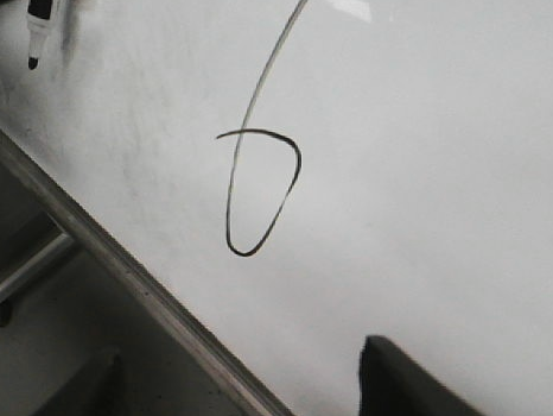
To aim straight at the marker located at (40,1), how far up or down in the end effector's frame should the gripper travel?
Up: 0.074 m
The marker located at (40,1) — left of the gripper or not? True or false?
True
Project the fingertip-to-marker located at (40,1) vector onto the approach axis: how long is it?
0.236 m
